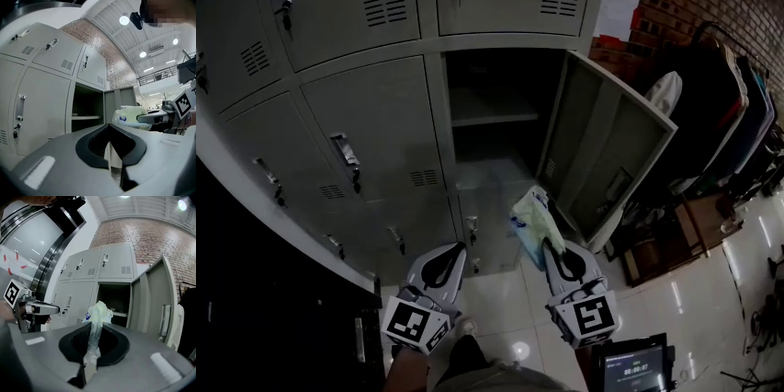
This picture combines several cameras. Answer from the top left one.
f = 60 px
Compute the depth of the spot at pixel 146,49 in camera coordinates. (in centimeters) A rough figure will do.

Close to 233 centimeters.

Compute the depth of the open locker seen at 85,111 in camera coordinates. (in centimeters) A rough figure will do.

Close to 66 centimeters.

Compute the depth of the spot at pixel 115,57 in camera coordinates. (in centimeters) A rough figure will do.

Close to 197 centimeters.

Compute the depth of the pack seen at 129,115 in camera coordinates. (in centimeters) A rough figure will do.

Close to 19 centimeters.

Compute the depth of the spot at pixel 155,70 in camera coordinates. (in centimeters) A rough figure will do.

Close to 294 centimeters.

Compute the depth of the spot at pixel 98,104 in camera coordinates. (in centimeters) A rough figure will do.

Close to 54 centimeters.

